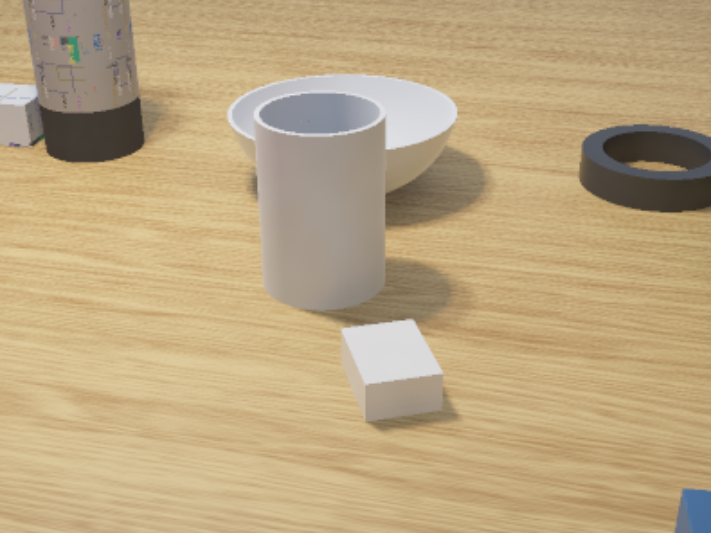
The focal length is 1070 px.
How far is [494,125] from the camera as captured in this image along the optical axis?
0.880m

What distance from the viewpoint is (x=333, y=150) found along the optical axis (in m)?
0.571

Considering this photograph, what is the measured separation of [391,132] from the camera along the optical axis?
2.670ft

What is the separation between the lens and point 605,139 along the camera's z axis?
2.571 ft

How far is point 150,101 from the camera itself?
93.8cm

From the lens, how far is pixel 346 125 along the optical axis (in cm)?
63.5

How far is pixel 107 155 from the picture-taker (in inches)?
32.13

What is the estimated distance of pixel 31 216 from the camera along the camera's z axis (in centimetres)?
73.1

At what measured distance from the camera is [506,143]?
0.844 meters
